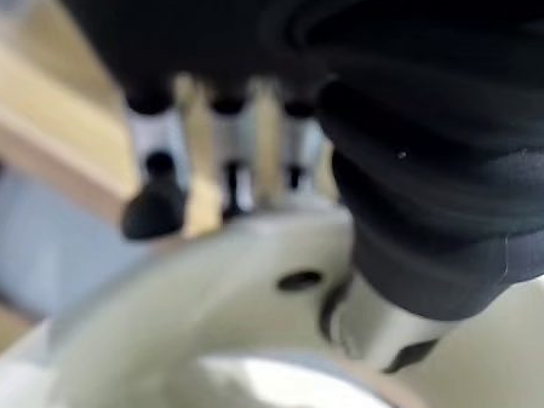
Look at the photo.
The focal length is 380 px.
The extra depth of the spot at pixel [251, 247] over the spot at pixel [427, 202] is 5 cm.
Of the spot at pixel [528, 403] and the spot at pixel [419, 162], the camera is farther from the spot at pixel [528, 403].
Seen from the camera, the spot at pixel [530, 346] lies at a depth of 13 cm.
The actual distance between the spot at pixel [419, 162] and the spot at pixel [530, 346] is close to 10 cm.
